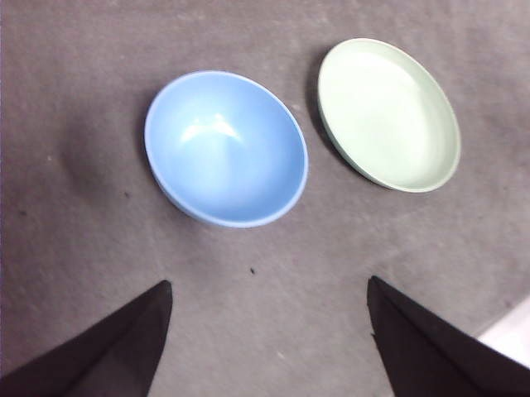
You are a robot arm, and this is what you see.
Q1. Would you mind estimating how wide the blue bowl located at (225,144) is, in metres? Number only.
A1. 0.135

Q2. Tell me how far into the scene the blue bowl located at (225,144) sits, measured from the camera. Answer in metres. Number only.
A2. 0.354

